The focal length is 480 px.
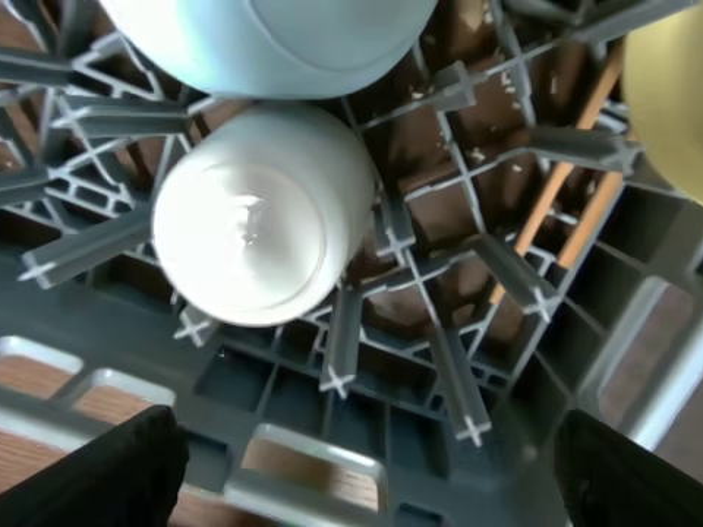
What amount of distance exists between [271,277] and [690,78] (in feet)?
0.564

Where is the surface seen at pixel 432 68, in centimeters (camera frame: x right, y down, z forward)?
(3.8, -9.0, 21.7)

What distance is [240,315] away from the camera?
0.144 metres

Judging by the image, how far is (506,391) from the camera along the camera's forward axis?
252 millimetres

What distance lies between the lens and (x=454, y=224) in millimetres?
239

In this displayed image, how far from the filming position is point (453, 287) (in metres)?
0.250

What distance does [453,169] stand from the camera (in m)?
0.227

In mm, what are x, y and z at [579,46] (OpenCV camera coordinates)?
(104, -99, 212)

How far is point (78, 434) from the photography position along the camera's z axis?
16.9 cm

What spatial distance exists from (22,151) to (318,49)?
6.87 inches

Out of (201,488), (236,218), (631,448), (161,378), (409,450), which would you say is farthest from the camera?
(409,450)

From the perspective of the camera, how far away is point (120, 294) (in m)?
0.251

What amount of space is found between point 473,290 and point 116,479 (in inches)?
7.99

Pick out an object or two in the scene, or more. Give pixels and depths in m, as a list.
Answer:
- cream cup (262, 227): 0.133 m
- chopsticks (552, 188): 0.218 m
- light blue bowl (262, 35): 0.125 m

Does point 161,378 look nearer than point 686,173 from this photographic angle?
No

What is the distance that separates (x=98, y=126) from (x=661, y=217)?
0.216m

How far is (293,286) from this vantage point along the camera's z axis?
0.459 feet

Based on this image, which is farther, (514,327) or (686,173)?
(514,327)
